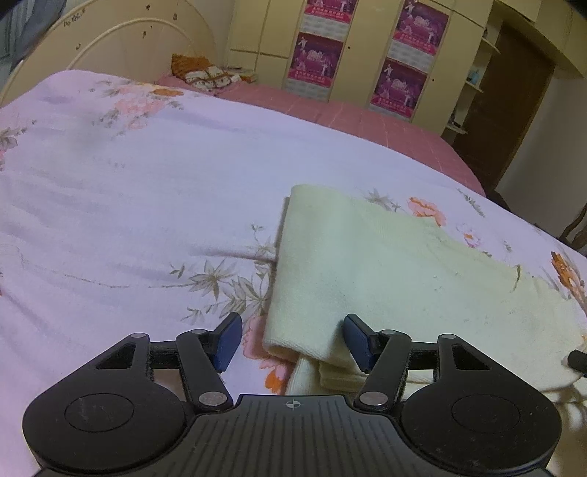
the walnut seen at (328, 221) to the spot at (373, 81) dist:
No walnut in view.
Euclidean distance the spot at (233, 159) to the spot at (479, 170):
343.6 centimetres.
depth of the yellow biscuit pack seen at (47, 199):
Not found.
